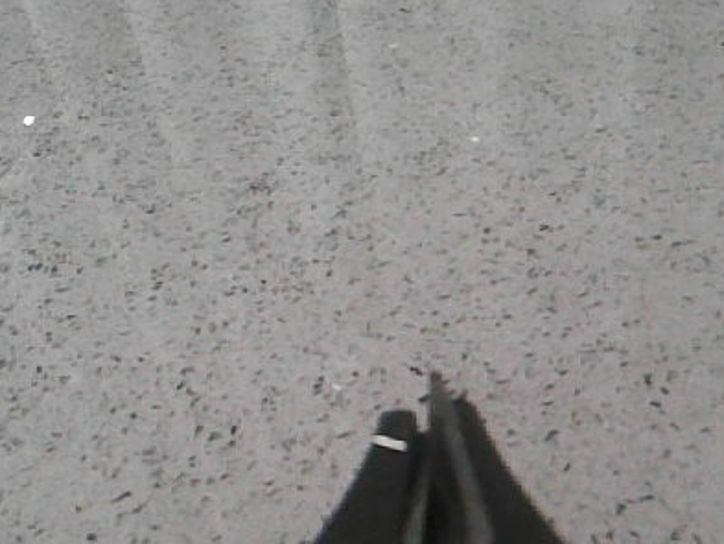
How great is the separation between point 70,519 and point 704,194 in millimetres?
169

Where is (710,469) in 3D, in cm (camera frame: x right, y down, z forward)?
(6.4, 3.6, 16.6)

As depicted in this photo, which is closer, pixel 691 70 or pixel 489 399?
pixel 489 399

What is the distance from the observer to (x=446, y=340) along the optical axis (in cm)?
20.3

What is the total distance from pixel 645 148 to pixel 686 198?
2.8 cm

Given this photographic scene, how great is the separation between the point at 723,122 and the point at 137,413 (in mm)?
182

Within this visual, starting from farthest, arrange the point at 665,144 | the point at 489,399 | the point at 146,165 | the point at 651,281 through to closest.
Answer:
the point at 146,165, the point at 665,144, the point at 651,281, the point at 489,399

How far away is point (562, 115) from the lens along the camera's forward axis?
0.910ft

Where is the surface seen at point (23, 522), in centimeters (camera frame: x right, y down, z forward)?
(-6.4, 4.7, 17.9)

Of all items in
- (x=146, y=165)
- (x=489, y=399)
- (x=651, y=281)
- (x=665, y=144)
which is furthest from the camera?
(x=146, y=165)

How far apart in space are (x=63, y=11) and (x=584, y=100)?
24.4 centimetres

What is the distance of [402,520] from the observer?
0.086 metres

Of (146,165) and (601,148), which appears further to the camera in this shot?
(146,165)

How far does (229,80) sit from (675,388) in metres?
0.205

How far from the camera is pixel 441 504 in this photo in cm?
9.0

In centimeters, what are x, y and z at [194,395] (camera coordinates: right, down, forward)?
(-3.6, 2.6, 20.0)

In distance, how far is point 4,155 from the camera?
301mm

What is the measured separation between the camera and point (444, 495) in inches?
3.57

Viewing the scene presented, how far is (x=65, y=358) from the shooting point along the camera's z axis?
0.216 m

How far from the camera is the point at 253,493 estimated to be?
0.580 ft

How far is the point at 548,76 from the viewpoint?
0.982 ft

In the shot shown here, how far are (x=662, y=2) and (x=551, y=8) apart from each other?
0.137 ft
